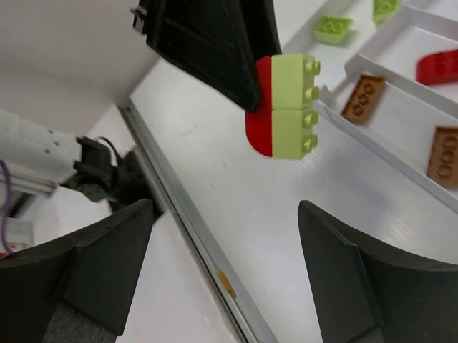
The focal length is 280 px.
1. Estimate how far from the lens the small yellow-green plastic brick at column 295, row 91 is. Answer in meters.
0.166 m
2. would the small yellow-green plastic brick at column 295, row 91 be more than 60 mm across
No
